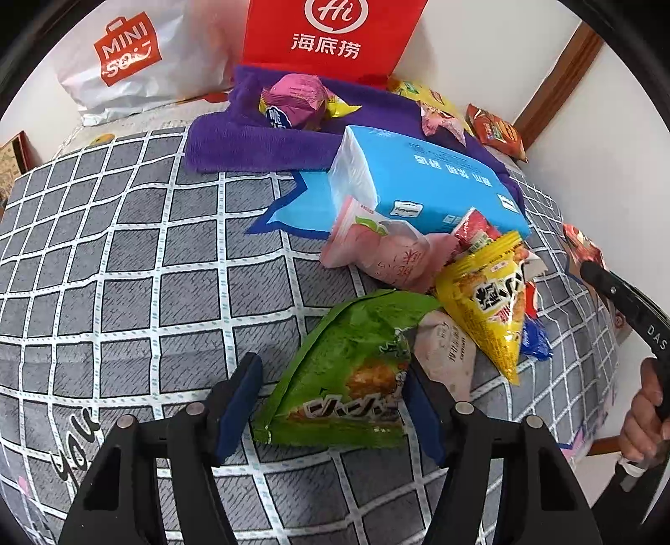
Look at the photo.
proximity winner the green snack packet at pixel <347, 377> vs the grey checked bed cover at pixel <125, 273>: The green snack packet
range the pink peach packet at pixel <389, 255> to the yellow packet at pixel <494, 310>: 71 millimeters
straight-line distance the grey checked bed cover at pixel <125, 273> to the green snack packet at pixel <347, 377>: 145 millimeters
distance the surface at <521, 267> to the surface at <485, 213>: 48 millimeters
